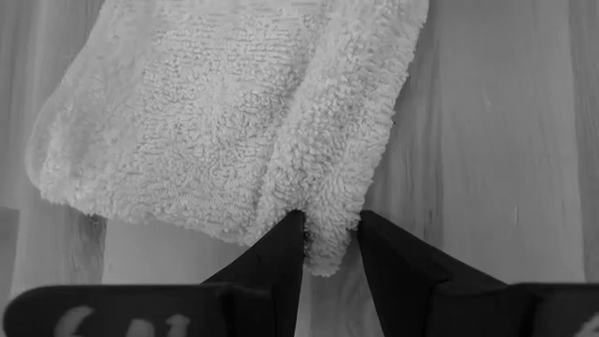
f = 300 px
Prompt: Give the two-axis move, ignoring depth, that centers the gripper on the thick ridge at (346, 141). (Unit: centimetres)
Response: Right: 0.5 centimetres; up: 3.0 centimetres.

